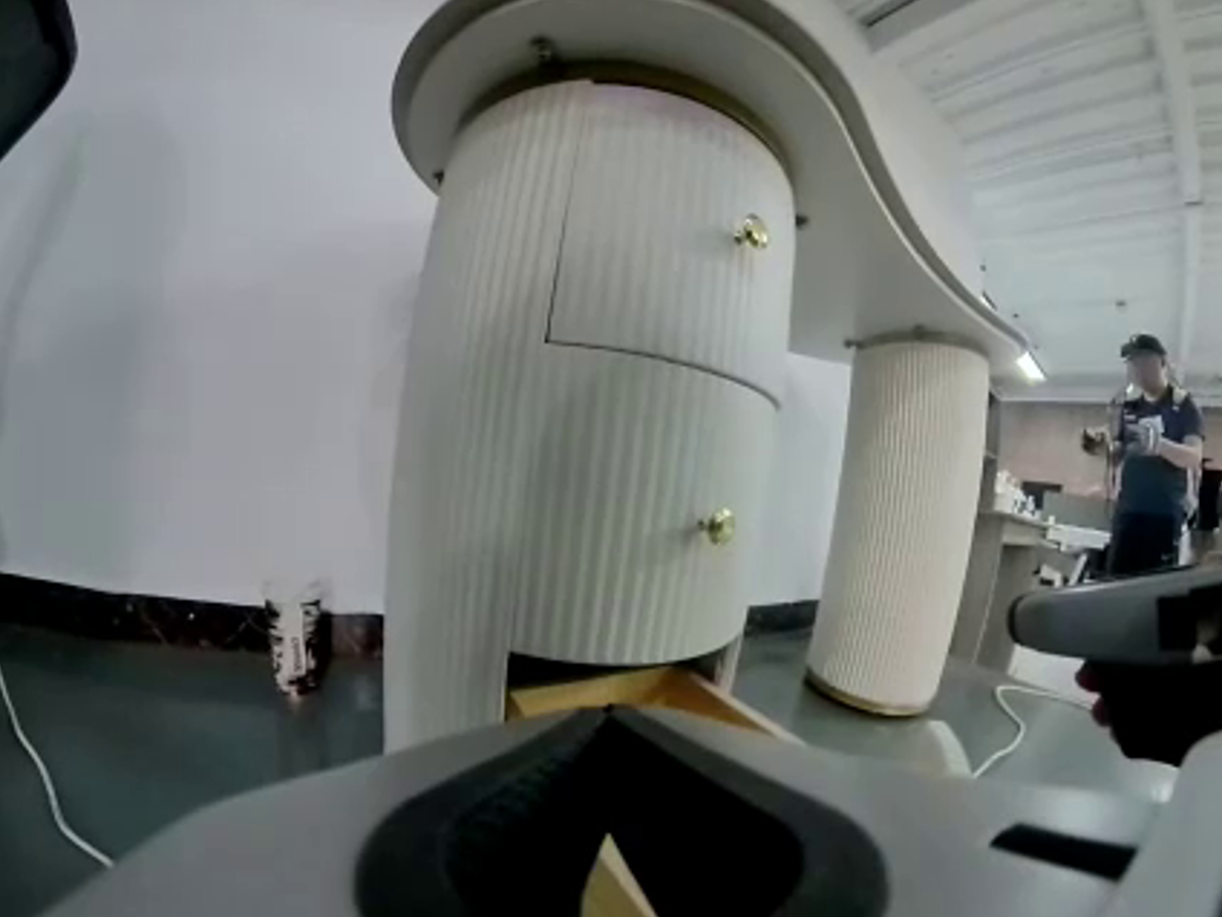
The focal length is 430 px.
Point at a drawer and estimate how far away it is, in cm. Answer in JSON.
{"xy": [644, 448], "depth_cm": 29.2}
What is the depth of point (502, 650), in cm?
30.6
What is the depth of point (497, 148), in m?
0.290
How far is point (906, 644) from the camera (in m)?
0.679
